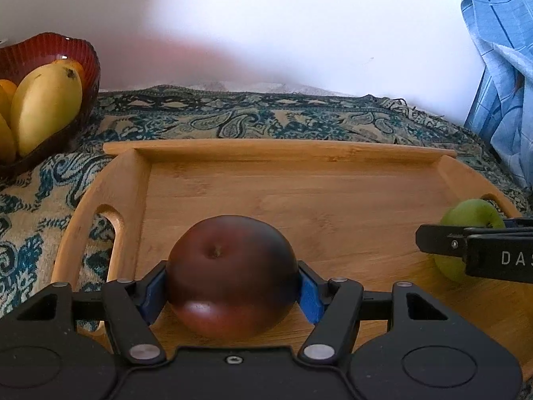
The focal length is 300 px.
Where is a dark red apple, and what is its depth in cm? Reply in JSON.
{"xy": [234, 281], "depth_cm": 11.4}
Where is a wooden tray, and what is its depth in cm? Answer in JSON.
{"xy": [349, 206], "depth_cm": 22.6}
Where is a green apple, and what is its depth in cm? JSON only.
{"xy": [470, 213], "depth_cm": 14.9}
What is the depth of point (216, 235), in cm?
12.9
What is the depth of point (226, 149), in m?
0.251
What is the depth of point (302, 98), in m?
0.448
